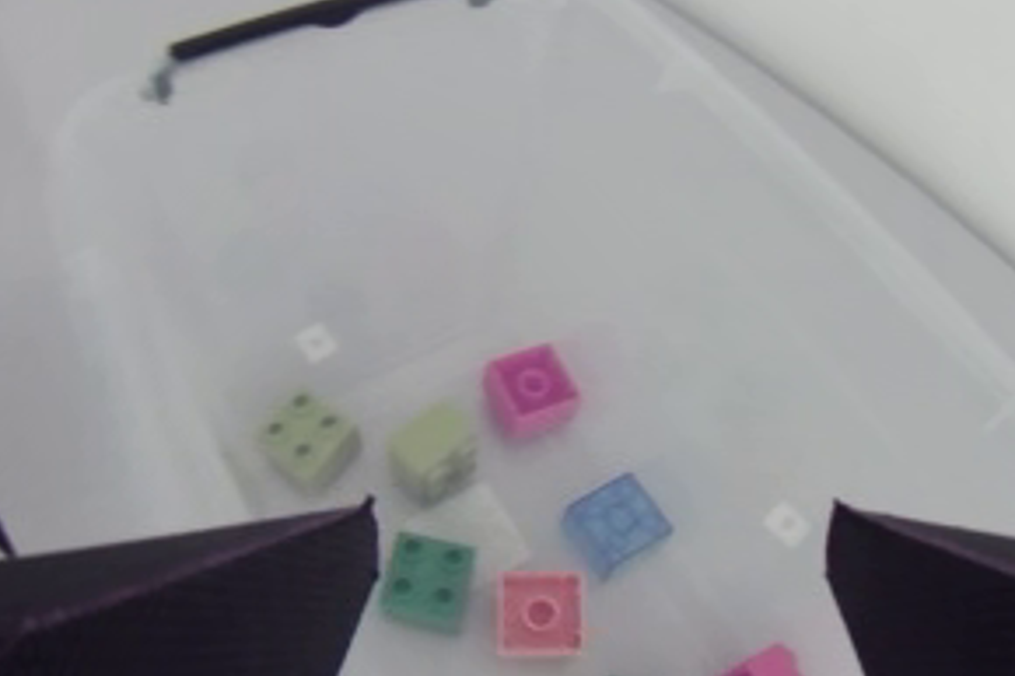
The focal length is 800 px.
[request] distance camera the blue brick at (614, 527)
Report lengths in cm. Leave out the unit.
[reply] 30.7
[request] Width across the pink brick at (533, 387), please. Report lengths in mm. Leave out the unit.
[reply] 38
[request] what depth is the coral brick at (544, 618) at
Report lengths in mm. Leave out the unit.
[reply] 281
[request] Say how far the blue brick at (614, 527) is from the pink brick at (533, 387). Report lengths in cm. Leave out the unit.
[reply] 7.3
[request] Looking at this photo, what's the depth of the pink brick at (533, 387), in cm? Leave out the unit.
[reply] 34.3
